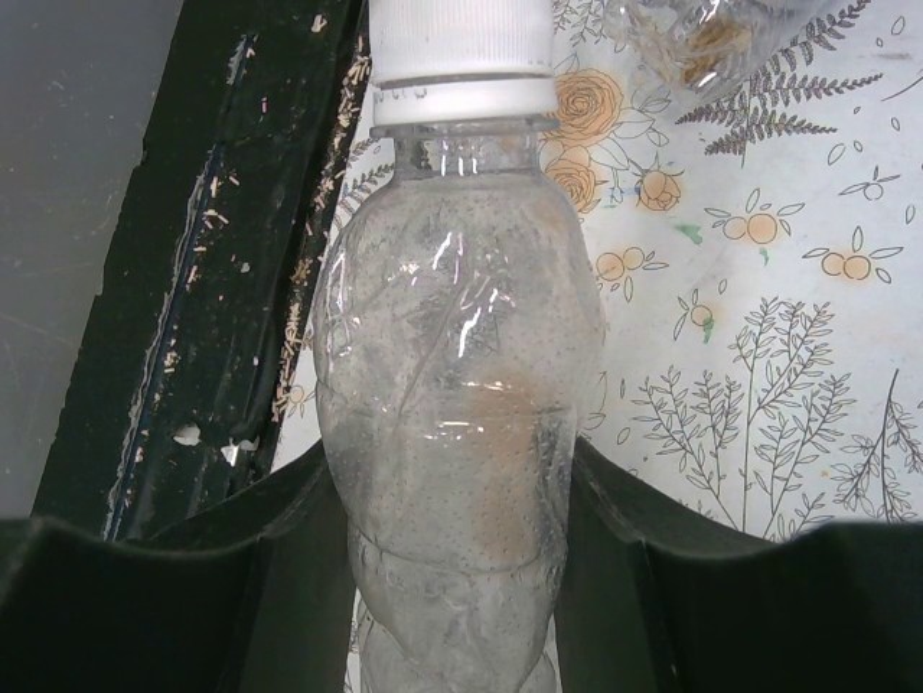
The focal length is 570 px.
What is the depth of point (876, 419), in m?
0.201
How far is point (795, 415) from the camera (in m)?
0.209
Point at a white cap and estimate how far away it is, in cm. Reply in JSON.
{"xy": [450, 58], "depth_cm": 8.1}
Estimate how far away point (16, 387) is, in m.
0.327
